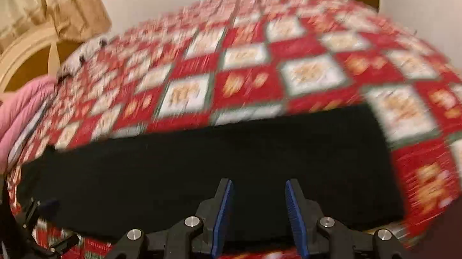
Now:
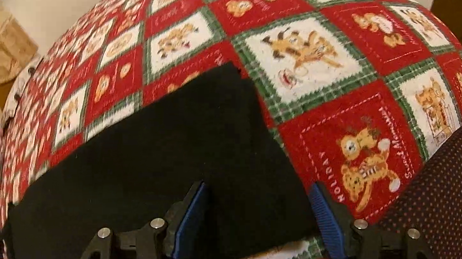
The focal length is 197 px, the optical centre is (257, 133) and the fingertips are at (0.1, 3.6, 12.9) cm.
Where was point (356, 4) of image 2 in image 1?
[432, 83]
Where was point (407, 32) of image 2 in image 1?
[461, 108]
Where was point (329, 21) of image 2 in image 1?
[416, 92]
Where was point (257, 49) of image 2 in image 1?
[376, 101]
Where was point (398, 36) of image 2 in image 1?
[456, 110]
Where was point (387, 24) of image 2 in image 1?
[450, 100]
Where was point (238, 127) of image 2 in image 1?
[366, 148]
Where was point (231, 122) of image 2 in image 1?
[362, 144]
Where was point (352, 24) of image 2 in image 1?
[429, 97]
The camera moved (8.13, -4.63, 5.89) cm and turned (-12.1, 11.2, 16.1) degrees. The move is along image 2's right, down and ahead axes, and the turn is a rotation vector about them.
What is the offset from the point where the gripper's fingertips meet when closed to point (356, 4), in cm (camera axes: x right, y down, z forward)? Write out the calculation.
Same point in image 1: (432, 83)
Lens distortion: too large to triangulate
Depth: about 16.3 cm
Right of the camera: about 11.1 cm
Down from the camera: about -14.5 cm
From the fingertips = (right, down, depth) - fingertips = (11.1, -14.5, 16.3) - (0.1, 3.6, 12.9) = (11.0, -18.1, 3.4) cm
Is that point where the fingertips would close? no
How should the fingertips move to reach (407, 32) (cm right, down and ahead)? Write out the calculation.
Same point in image 1: (461, 108)
Lens distortion: too large to triangulate
Depth: about 14.1 cm
Right of the camera: about 16.0 cm
Down from the camera: about -10.8 cm
From the fingertips = (right, down, depth) - fingertips = (16.0, -10.8, 14.1) - (0.1, 3.6, 12.9) = (15.9, -14.4, 1.2) cm
Is that point where the fingertips would close? no
